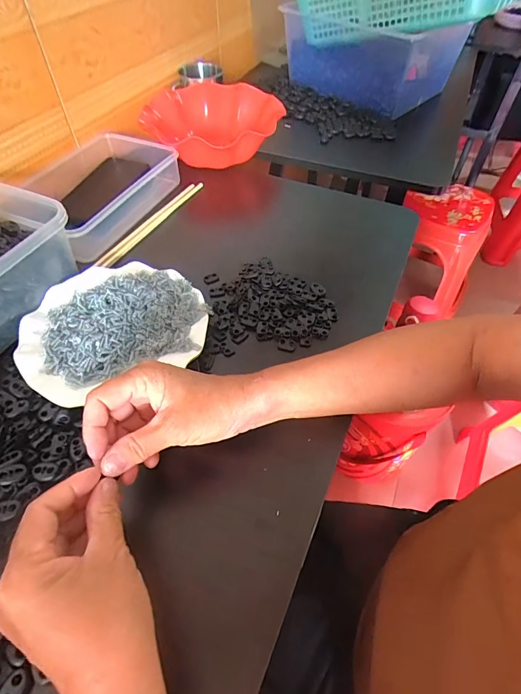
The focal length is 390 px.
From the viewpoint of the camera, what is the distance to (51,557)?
0.695 feet

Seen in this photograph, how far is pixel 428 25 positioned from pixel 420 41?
39 millimetres

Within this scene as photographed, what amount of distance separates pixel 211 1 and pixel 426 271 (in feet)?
3.759

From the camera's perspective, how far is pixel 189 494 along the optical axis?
0.365m

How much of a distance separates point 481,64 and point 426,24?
0.679 meters

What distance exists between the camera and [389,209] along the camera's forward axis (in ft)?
1.872

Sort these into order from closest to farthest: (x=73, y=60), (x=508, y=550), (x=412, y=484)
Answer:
(x=508, y=550)
(x=73, y=60)
(x=412, y=484)

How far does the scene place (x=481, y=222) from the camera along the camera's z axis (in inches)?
42.67

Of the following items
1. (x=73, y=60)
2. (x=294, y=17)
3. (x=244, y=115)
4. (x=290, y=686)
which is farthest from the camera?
(x=294, y=17)

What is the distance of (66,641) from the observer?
0.632ft

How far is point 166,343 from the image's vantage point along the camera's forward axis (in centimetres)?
39.0

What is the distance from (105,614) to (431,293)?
1.677 metres

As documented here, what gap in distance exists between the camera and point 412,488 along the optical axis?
118.4 cm

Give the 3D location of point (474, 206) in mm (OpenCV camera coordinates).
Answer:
(623, -408, 1122)

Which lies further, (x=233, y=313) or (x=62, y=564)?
(x=233, y=313)

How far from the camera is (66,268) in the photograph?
0.450m

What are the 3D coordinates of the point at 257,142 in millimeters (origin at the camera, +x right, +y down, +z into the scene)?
(-4, -316, 594)

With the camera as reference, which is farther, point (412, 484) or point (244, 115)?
point (412, 484)

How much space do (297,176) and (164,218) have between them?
26.8 centimetres

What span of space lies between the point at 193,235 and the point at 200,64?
0.374 m

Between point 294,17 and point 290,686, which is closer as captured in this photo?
point 290,686

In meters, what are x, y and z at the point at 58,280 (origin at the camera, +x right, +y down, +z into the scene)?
(-0.231, -0.076, 0.440)

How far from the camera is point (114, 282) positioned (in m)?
0.418
